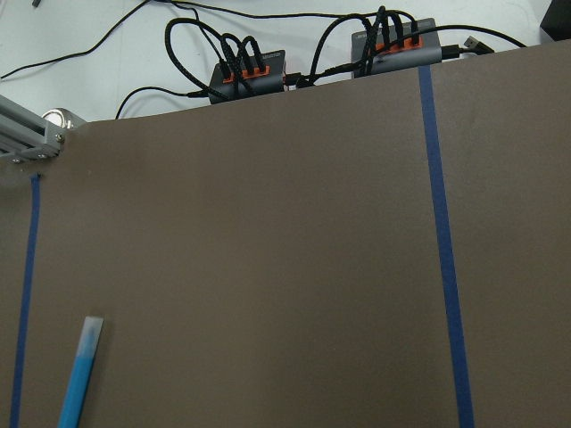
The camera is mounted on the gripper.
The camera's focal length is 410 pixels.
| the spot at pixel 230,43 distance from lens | 54.8 centimetres |
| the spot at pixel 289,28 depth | 53.4 centimetres |
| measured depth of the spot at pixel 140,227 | 39.8 centimetres |
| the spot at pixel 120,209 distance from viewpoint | 40.9 centimetres |
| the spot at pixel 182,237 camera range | 38.4 centimetres |
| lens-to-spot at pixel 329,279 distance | 34.0 centimetres |
